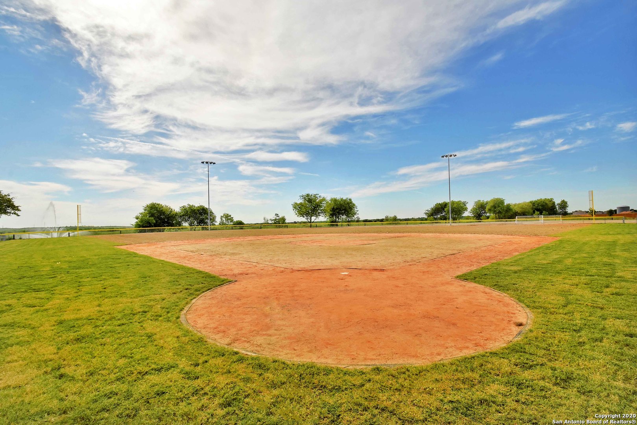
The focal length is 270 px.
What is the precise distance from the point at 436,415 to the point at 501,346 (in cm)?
215

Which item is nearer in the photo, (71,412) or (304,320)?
(71,412)

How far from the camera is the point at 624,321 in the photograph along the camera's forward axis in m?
4.64

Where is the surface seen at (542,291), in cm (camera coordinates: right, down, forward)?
(543, 191, 662)

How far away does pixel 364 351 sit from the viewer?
409 cm

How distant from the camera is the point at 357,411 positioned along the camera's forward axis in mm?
2740

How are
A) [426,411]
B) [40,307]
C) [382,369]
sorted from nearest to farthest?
[426,411] < [382,369] < [40,307]

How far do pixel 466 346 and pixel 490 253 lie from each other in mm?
11472

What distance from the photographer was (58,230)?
4516cm

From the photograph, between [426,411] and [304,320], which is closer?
[426,411]

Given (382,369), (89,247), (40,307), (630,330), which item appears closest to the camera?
(382,369)

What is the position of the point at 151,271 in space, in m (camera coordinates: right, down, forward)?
(-6.20, 2.20, 10.15)

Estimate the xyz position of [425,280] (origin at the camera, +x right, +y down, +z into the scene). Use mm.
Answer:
(3245, 2077, 8312)

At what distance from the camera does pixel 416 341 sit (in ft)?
14.3

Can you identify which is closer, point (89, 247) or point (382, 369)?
point (382, 369)

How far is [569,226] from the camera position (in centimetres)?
3378

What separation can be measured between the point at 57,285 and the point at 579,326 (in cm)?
1244

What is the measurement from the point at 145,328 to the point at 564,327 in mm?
7243

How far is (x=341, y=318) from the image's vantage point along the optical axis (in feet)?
17.9

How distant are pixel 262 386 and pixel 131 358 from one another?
2113 millimetres

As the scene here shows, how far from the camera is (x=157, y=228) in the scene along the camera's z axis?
178 feet

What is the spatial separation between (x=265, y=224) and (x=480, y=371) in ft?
220

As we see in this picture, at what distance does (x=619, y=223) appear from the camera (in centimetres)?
3575
